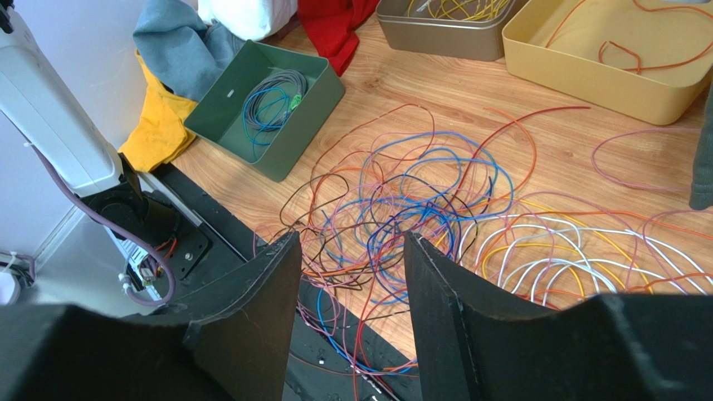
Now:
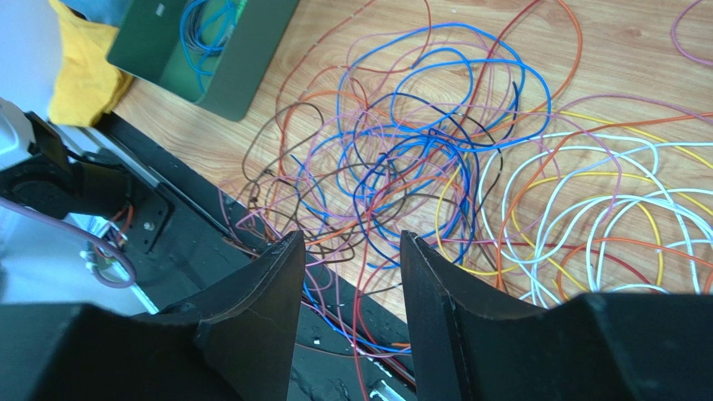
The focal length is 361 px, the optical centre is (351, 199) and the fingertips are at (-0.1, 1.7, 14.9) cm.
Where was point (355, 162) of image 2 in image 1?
[369, 221]
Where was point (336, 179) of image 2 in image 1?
[352, 233]
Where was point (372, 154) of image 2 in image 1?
[383, 217]
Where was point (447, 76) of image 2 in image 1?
[443, 167]
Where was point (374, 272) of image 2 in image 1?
[375, 307]
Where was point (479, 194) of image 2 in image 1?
[459, 252]
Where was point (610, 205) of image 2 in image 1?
[548, 265]
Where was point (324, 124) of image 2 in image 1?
[348, 191]
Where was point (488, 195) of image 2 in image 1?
[465, 254]
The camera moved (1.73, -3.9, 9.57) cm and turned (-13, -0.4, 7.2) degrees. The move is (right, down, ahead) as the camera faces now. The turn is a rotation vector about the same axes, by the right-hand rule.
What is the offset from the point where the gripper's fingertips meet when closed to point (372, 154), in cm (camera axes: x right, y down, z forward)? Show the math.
Same point in image 1: (383, 217)
Lens distortion: small
Without the rotation = (383, 217) rotated by (13, 0.4, -7.2) degrees = (383, 130)
Parallax in y = 130 - 154 = -24 px
Pixels from centre = 130 - 199 = -69 px
Depth = (focal length × move down - pixels from centre × move ahead) / parallax = (361 × (-3.9) - (-69) × 9.57) / (-24) = (-1407.9 - (-660.33)) / (-24) = -747.57 / (-24) = 31.1 cm
Right of the camera = (x - centre x) × depth / focal length = (372 - 351) × 31.1 / 361 = 1.8 cm
Down from the camera = (y - centre y) × depth / focal length = (154 - 199) × 31.1 / 361 = -3.9 cm
From the fingertips = (right, down, depth) - fingertips = (1.8, -3.9, 31.1) - (-0.1, 1.7, 14.9) = (1.9, -5.6, 16.2) cm
Would the fingertips close on that exact spot? no
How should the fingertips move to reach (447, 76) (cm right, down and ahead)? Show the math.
Same point in image 1: (443, 167)
Lens distortion: small
Without the rotation = (443, 167) rotated by (13, 0.4, -7.2) degrees = (440, 69)
Parallax in x = 440 - 447 = -7 px, too small to triangulate
Estimated depth ≈ 30.2 cm
Right of the camera = (x - centre x) × depth / focal length = (447 - 351) × 30.2 / 361 = 8.0 cm
Down from the camera = (y - centre y) × depth / focal length = (76 - 199) × 30.2 / 361 = -10.3 cm
From the fingertips = (right, down, depth) - fingertips = (8.0, -10.3, 30.2) - (-0.1, 1.7, 14.9) = (8.1, -12.0, 15.3) cm
Would the fingertips close on that exact spot? no
